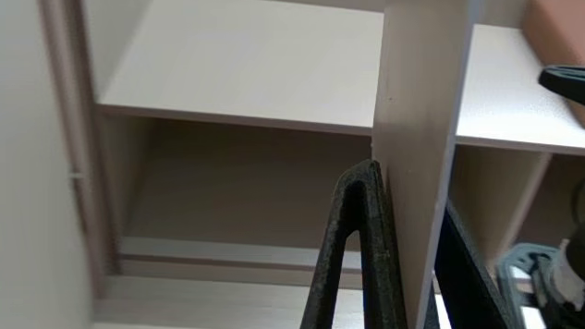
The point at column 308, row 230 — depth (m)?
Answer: 1.278 m.
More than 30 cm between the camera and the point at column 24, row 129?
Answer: Yes.
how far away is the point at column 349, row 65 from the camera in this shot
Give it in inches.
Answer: 46.6 in.
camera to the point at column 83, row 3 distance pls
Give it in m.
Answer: 0.885 m.
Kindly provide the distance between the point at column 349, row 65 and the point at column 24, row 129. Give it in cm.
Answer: 62.0 cm.
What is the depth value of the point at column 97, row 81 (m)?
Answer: 0.976 m.
